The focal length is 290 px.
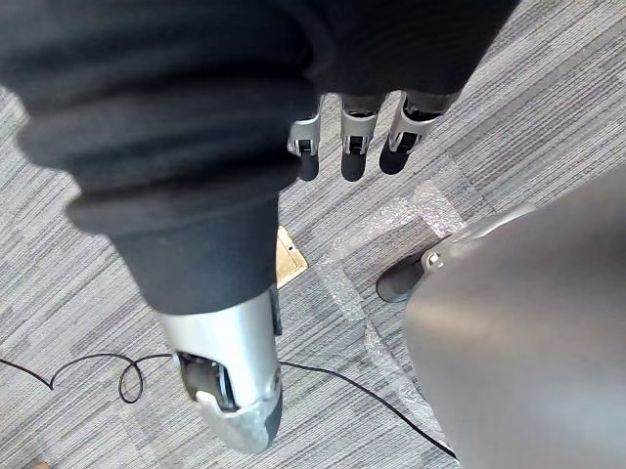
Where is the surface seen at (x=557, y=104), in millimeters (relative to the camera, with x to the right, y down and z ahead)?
(438, -247, 510)

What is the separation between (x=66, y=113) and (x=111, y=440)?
0.887 metres

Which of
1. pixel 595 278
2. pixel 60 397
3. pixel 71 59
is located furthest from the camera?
pixel 60 397

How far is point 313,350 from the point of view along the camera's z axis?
1.923 feet

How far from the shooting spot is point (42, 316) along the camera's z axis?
754 millimetres

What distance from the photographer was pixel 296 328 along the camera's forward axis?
59.7 centimetres

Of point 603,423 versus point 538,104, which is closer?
point 603,423

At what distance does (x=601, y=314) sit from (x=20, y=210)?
1143mm

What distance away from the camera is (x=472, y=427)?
12.6 cm

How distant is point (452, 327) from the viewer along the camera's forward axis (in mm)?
151

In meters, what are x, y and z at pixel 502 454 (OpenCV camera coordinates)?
(0.076, 0.080, 0.112)

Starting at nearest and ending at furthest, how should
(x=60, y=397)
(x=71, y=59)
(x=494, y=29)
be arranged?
(x=71, y=59), (x=494, y=29), (x=60, y=397)

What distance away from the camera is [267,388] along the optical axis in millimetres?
61

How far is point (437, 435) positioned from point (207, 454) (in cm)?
46.1

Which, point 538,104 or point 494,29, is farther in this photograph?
point 538,104

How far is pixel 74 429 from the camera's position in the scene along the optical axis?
70.1cm

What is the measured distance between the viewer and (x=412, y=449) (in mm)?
537

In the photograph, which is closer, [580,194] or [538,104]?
[580,194]

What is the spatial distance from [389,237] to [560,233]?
0.448 meters

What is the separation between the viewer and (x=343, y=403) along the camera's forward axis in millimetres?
568

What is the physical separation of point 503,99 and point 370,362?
538 mm

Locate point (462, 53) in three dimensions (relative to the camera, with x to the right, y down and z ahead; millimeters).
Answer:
(37, -45, 69)

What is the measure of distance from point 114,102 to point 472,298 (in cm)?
15.9
